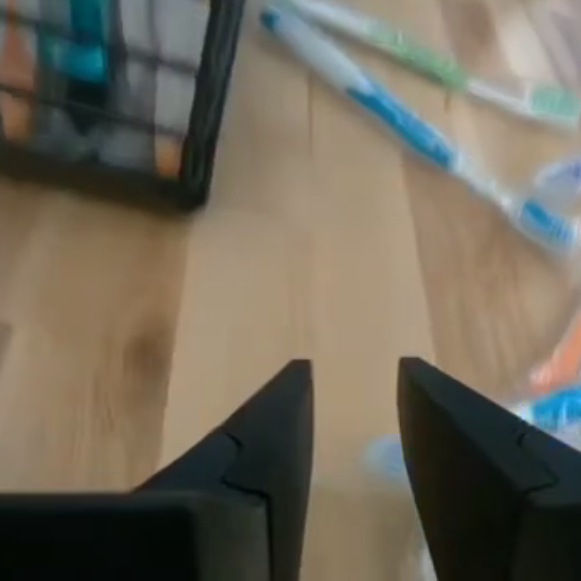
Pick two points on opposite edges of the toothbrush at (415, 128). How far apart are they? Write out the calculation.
Real size ≈ 18.4 cm
Edge pixels: (261, 18), (579, 245)
Size in pixels = sqrt((579 - 261)^2 + (245 - 18)^2) = 391 px
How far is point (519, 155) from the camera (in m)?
0.279
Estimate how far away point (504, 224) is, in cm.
24.1
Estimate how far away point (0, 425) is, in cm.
13.4
